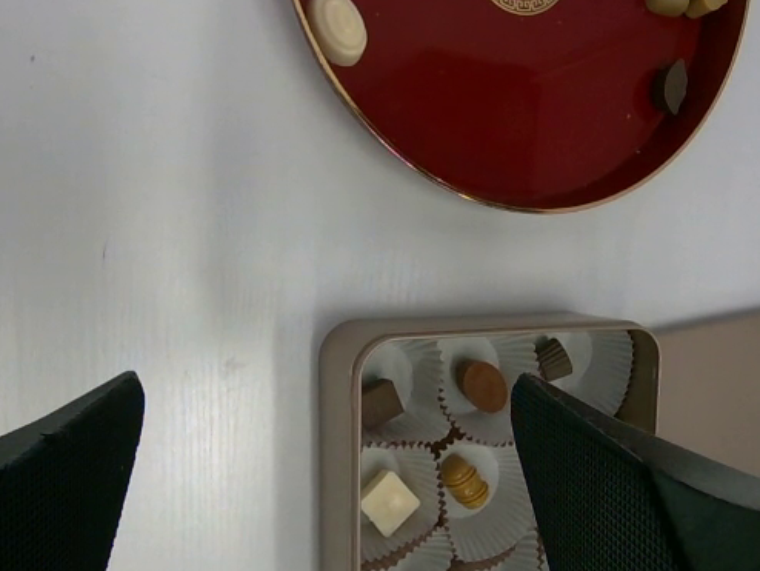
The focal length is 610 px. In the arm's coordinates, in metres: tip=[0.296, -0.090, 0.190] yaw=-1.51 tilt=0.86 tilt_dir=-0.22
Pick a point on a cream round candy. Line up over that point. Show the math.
Cream round candy: pixel (336, 20)
Spot straight below the gripper: (226, 331)
Error right in the picture ≈ 0.053 m
Error up in the picture ≈ 0.156 m
Picture right, in the arm's axes = (cos(yaw), sin(yaw)) = (cos(-1.51), sin(-1.51)) = (0.061, -0.998)
Picture up, in the arm's axes = (-sin(yaw), cos(yaw)) = (0.998, 0.061)
Move = error right × picture right + error up × picture up = 0.053 × (0.061, -0.998) + 0.156 × (0.998, 0.061) = (0.159, -0.043) m
New position = tip + move = (0.296, -0.090) + (0.159, -0.043) = (0.455, -0.133) m
Distance to move = √(0.159² + (-0.043)²) = 0.165 m
Lined up already (within 0.02 m)? 0.165 ≥ 0.02, so no
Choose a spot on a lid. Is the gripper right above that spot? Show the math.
Lid: pixel (733, 373)
Spot straight below the gripper: (226, 331)
Error right in the picture ≈ 0.359 m
Error up in the picture ≈ -0.039 m
Picture right, in the arm's axes = (cos(yaw), sin(yaw)) = (cos(-1.51), sin(-1.51)) = (0.061, -0.998)
Picture up, in the arm's axes = (-sin(yaw), cos(yaw)) = (0.998, 0.061)
Move = error right × picture right + error up × picture up = 0.359 × (0.061, -0.998) + (-0.039) × (0.998, 0.061) = (-0.017, -0.361) m
New position = tip + move = (0.296, -0.090) + (-0.017, -0.361) = (0.279, -0.451) m
Distance to move = √((-0.017)² + (-0.361)²) = 0.361 m
Lined up (within 0.02 m)? 0.361 ≥ 0.02, so no
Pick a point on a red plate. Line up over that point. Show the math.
Red plate: pixel (525, 111)
Spot straight below the gripper: (226, 331)
Error right in the picture ≈ 0.173 m
Error up in the picture ≈ 0.126 m
Picture right, in the arm's axes = (cos(yaw), sin(yaw)) = (cos(-1.51), sin(-1.51)) = (0.061, -0.998)
Picture up, in the arm's axes = (-sin(yaw), cos(yaw)) = (0.998, 0.061)
Move = error right × picture right + error up × picture up = 0.173 × (0.061, -0.998) + 0.126 × (0.998, 0.061) = (0.136, -0.165) m
New position = tip + move = (0.296, -0.090) + (0.136, -0.165) = (0.432, -0.255) m
Distance to move = √(0.136² + (-0.165)²) = 0.214 m
Lined up already (within 0.02 m)? 0.214 ≥ 0.02, so no
